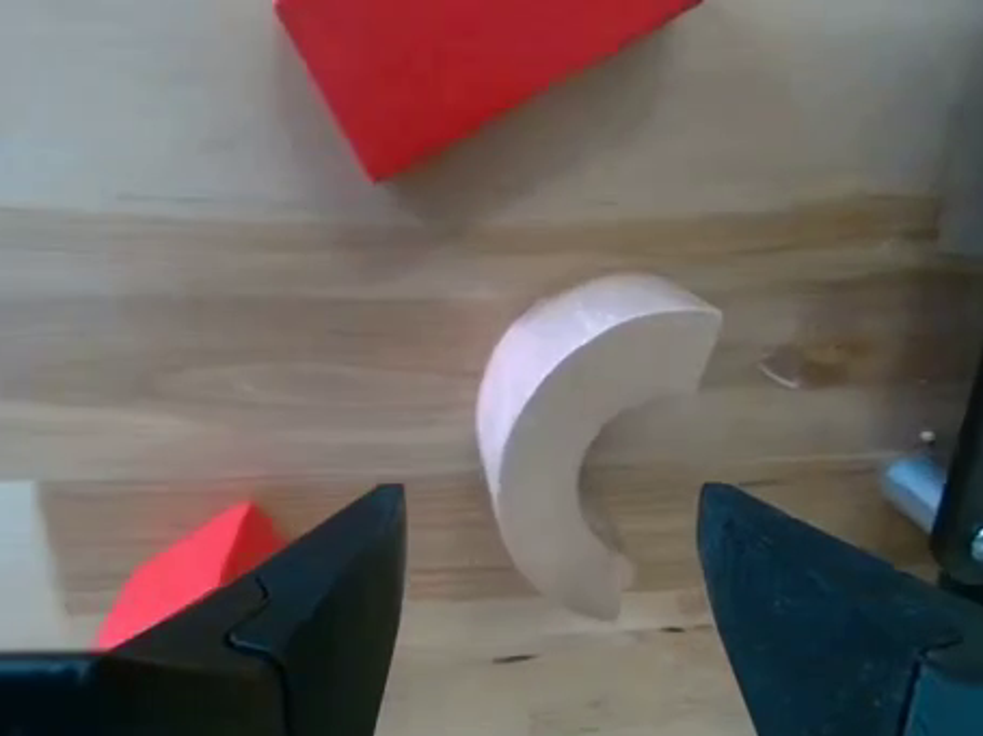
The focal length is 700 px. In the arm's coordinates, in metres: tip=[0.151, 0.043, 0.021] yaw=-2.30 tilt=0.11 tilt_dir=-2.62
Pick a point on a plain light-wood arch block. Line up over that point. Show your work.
Plain light-wood arch block: pixel (586, 439)
Spot straight below the gripper: (541, 450)
Offset right in the image ≈ 0.009 m
Offset up in the image ≈ 0.000 m
Image right, in the arm's axes = (cos(yaw), sin(yaw)) = (cos(-2.30), sin(-2.30)) = (-0.666, -0.746)
Image up, in the arm's axes = (-sin(yaw), cos(yaw)) = (0.746, -0.666)
Move = offset right × image right + offset up × image up = 0.009 × (-0.666, -0.746) + 0.000 × (0.746, -0.666) = (-0.006, -0.007) m
Target = tip + move = (0.151, 0.043) + (-0.006, -0.007) = (0.145, 0.036) m
Distance to move = √((-0.006)² + (-0.007)²) = 0.009 m
Already lined up (within 0.02 m)? 0.009 < 0.02, so yes
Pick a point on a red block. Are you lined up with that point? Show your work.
Red block: pixel (461, 67)
Spot straight below the gripper: (541, 450)
Offset right in the image ≈ -0.013 m
Offset up in the image ≈ 0.064 m
Image right, in the arm's axes = (cos(yaw), sin(yaw)) = (cos(-2.30), sin(-2.30)) = (-0.666, -0.746)
Image up, in the arm's axes = (-sin(yaw), cos(yaw)) = (0.746, -0.666)
Move = offset right × image right + offset up × image up = -0.013 × (-0.666, -0.746) + 0.064 × (0.746, -0.666) = (0.056, -0.033) m
Target = tip + move = (0.151, 0.043) + (0.056, -0.033) = (0.207, 0.010) m
Distance to move = √(0.056² + (-0.033)²) = 0.065 m
Lined up (within 0.02 m)? 0.065 ≥ 0.02, so no
